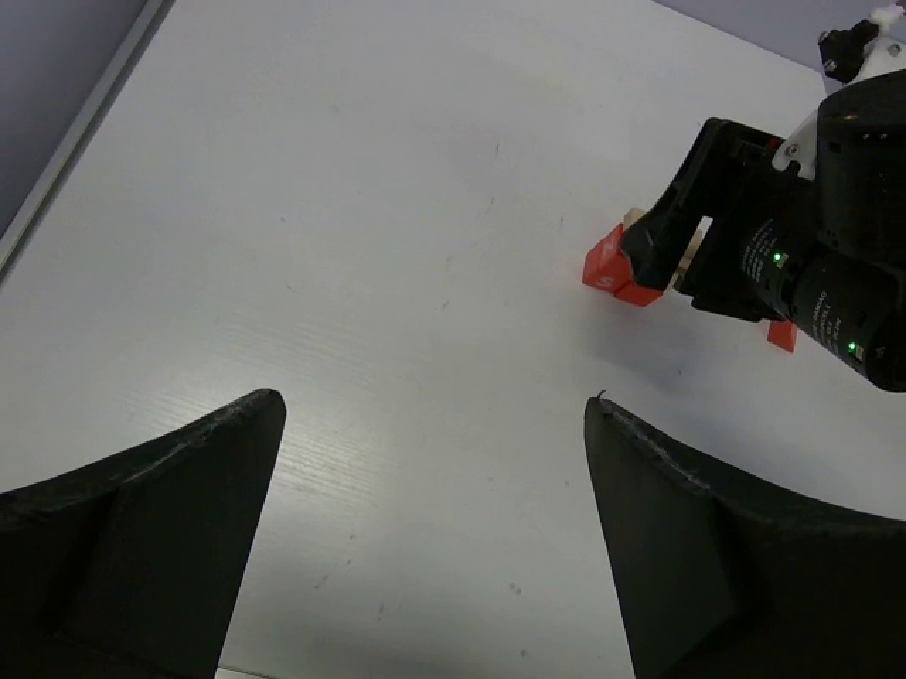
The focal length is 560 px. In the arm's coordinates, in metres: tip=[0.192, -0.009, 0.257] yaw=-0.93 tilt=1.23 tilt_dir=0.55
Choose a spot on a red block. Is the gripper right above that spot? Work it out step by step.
Red block: at (612, 266)
Where the gripper would land: (354, 487)
Error right in the image ≈ 0.185 m
Error up in the image ≈ 0.168 m
Image right, in the arm's axes = (cos(yaw), sin(yaw)) = (cos(-0.93), sin(-0.93)) = (0.598, -0.802)
Image up, in the arm's axes = (-sin(yaw), cos(yaw)) = (0.802, 0.598)
Move = error right × image right + error up × image up = 0.185 × (0.598, -0.802) + 0.168 × (0.802, 0.598) = (0.245, -0.048) m
Goal = tip + move = (0.192, -0.009) + (0.245, -0.048) = (0.437, -0.057) m
Distance to move = √(0.245² + (-0.048)²) = 0.250 m
Lined up (within 0.02 m)? 0.250 ≥ 0.02, so no
